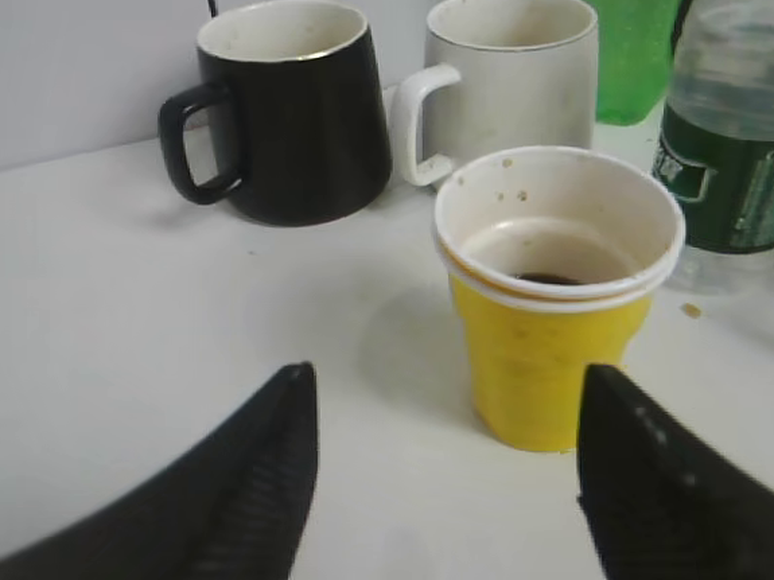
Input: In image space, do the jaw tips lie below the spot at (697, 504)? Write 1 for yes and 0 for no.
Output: 0.
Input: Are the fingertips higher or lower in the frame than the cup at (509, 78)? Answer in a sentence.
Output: In the frame, the fingertips appear lower than the cup at (509, 78).
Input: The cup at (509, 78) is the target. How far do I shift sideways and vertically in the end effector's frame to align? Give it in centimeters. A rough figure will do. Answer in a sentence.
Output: The alignment correction needed for the cup at (509, 78) in the gripper's own frame is 3 cm right and 4 cm up.
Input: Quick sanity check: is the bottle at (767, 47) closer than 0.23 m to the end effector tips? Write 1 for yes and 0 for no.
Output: 1
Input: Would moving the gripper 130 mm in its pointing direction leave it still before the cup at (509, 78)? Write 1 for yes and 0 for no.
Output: 1
